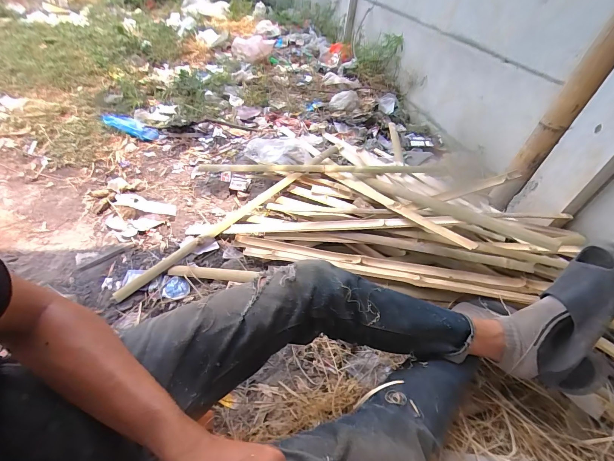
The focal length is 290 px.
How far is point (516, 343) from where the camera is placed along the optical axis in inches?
23.13

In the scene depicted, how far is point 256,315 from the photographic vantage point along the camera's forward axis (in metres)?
0.480

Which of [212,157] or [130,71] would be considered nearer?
[212,157]

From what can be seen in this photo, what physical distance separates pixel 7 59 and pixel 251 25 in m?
1.407

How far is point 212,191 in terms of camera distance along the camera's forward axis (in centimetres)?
110.3

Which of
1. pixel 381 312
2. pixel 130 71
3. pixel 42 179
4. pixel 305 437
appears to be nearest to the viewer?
pixel 305 437

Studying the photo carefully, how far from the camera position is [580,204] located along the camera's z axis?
0.934m

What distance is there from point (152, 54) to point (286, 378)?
1834mm

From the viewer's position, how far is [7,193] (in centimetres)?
93.8

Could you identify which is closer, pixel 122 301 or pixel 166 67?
pixel 122 301

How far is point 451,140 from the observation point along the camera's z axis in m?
1.513

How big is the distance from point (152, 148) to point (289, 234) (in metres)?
0.758

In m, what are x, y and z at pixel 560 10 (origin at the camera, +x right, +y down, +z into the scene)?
(0.854, -0.740, 0.989)

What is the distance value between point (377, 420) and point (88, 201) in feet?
3.478

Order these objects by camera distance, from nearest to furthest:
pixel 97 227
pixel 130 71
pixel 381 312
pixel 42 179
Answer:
1. pixel 381 312
2. pixel 97 227
3. pixel 42 179
4. pixel 130 71

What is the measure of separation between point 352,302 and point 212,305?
24.3 centimetres

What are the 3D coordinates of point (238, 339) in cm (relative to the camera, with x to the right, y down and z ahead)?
(-11.0, 17.3, 46.8)

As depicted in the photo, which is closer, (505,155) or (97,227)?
(97,227)

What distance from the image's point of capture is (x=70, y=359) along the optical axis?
31.2 cm

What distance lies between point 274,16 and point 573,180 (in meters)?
2.383

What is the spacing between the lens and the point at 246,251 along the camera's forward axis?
2.965 ft

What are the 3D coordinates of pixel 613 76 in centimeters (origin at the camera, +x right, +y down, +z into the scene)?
(84.6, -42.5, 80.9)

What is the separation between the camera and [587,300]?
1.788 feet
